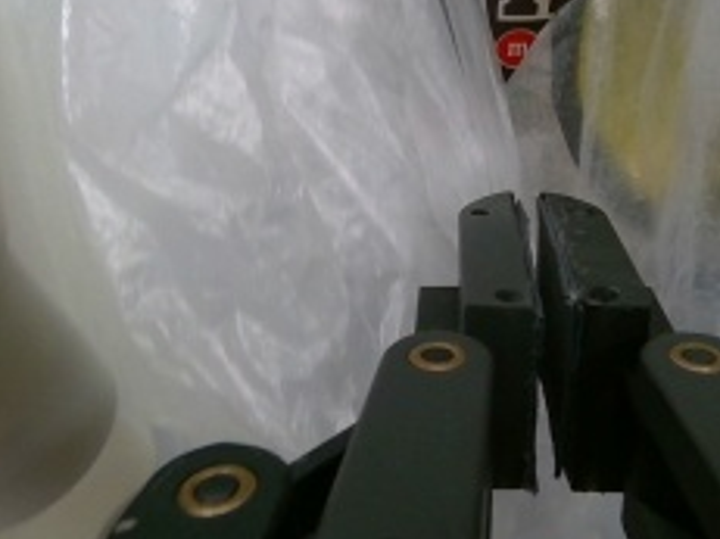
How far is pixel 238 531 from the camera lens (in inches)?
2.24

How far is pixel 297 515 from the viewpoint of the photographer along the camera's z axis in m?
0.064

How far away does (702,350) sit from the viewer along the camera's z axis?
70mm

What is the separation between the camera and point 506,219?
9.9 cm

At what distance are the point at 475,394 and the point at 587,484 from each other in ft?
0.086

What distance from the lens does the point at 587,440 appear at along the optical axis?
0.079 m

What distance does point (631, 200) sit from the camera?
0.144 m

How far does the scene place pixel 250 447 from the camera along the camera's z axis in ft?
0.217

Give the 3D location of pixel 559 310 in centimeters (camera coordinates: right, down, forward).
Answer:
(2.5, 0.5, 8.1)

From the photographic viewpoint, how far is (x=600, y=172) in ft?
0.478

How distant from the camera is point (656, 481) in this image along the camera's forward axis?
0.230ft

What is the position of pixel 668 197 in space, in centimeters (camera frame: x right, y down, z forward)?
(7.0, -1.6, 14.5)

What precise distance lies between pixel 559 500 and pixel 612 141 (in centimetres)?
8.5

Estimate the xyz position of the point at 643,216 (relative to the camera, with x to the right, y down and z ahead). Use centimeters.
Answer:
(6.3, -1.2, 14.3)
